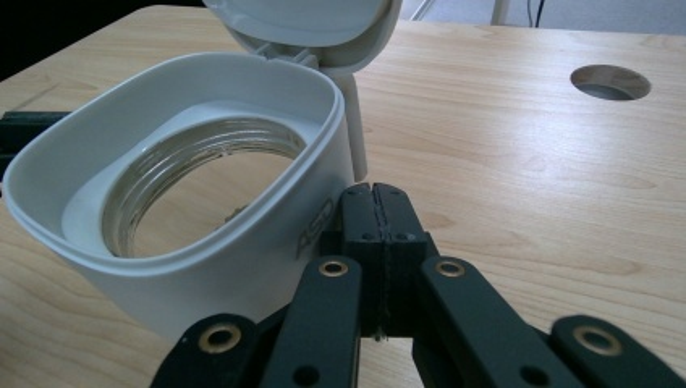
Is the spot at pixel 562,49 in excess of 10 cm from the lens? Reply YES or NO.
YES
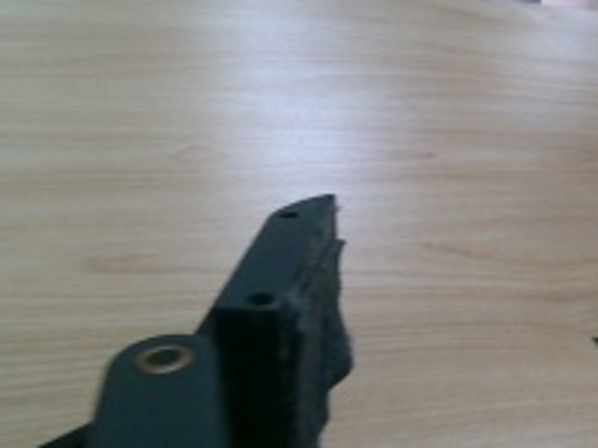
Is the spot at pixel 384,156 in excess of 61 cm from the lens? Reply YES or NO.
NO
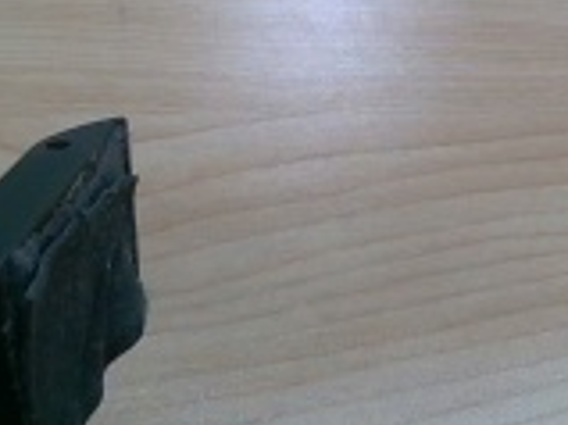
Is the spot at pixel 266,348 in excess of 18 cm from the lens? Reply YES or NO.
NO
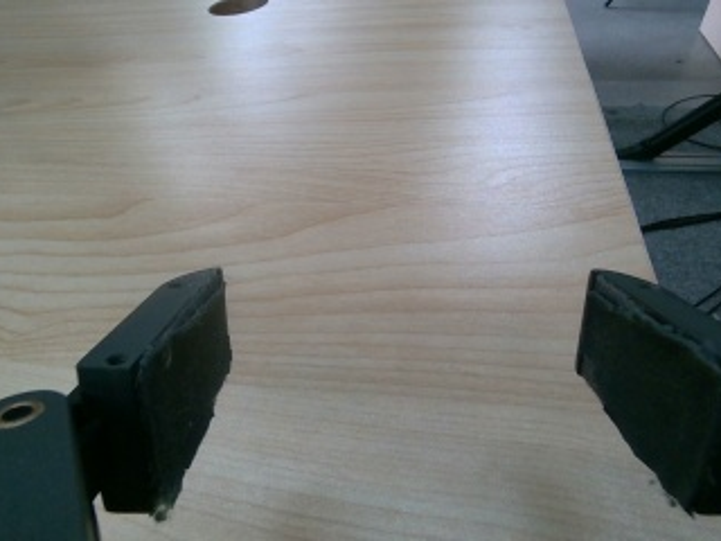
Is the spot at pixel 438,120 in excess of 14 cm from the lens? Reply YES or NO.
YES
